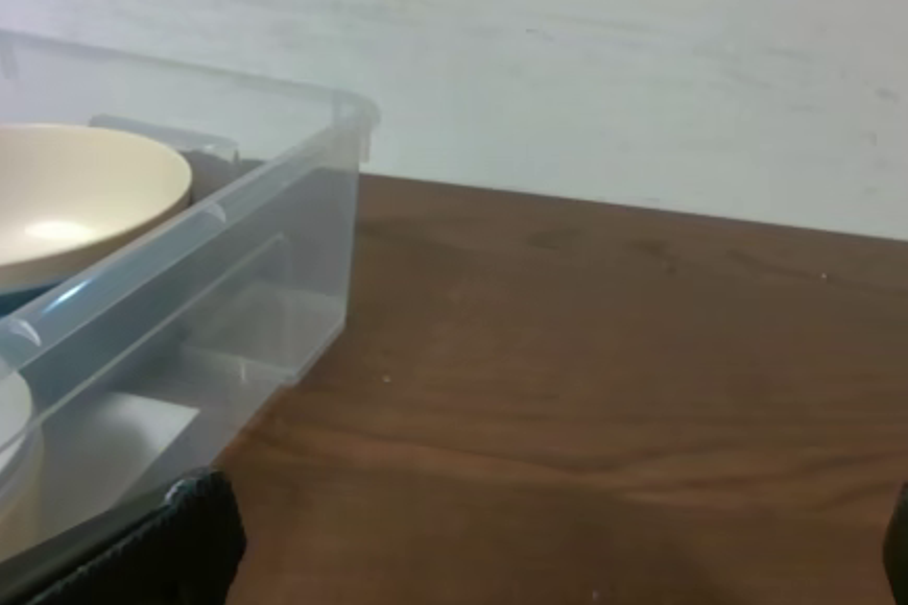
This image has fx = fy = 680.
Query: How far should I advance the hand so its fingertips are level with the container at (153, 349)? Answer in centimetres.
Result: About 13.6 centimetres
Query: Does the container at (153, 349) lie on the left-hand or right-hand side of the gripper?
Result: Left
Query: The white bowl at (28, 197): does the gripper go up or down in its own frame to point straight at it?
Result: Down
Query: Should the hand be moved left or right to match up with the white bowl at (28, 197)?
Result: Left
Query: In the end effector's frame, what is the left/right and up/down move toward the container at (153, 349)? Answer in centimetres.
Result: Left 14.3 centimetres, down 4.9 centimetres
